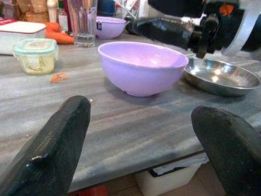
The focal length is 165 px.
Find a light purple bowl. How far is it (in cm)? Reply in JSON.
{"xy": [140, 67], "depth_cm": 21.3}
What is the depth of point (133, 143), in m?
0.188
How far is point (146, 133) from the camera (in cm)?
20.5
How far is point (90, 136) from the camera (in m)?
0.190
